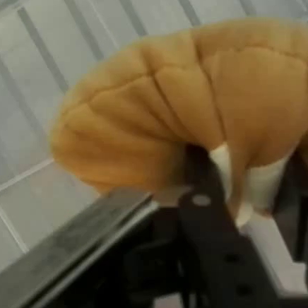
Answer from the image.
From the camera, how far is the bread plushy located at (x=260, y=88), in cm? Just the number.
14.0

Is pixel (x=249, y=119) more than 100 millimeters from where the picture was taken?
Yes

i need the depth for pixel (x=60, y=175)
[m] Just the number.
0.227

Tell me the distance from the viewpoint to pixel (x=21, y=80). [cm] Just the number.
21.8

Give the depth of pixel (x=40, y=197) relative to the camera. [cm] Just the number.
23.3

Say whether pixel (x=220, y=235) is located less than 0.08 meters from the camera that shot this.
No

